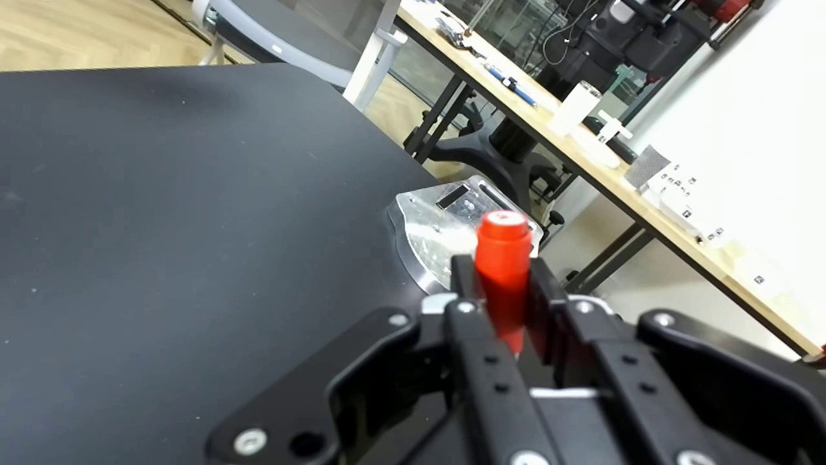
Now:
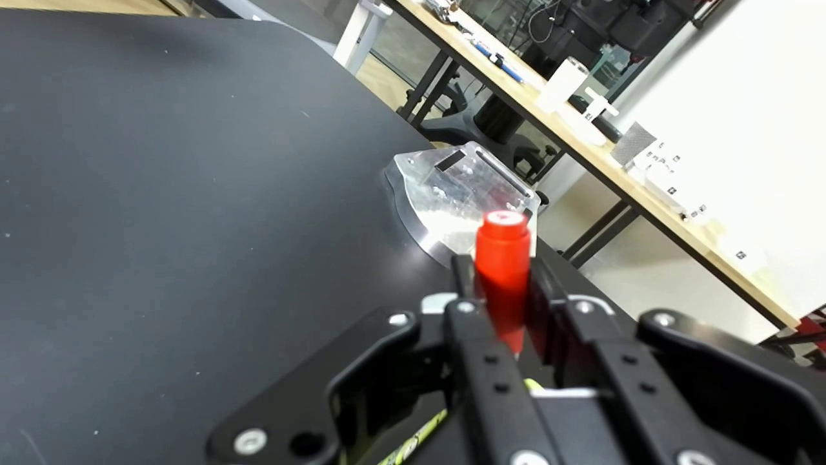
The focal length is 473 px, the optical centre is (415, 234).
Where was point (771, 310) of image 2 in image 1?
[790, 335]
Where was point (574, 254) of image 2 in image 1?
[589, 276]
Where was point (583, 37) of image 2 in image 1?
[598, 58]
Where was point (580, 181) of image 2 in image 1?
[595, 202]
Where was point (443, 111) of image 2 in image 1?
[459, 130]
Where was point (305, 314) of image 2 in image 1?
[301, 356]
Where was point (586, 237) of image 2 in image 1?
[601, 259]
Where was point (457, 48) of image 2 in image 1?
[471, 73]
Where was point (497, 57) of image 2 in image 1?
[510, 81]
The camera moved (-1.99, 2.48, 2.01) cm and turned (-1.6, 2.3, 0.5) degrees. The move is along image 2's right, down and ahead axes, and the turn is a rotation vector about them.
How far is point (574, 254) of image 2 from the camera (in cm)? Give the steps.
Match in image 1: (589, 276)
Lens distortion: small
Without the rotation = (589, 276) rotated by (1.6, -2.3, -0.5) degrees = (568, 261)
Parallax in y = 261 - 254 = 7 px, too small to triangulate
Depth by eye ≈ 202.5 cm
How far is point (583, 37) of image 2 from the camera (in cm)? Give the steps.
Match in image 1: (598, 58)
Lens distortion: small
Without the rotation = (598, 58) rotated by (1.6, -2.3, -0.5) degrees = (577, 44)
Parallax in y = 44 - 37 = 7 px, too small to triangulate
Depth by eye ≈ 209.6 cm
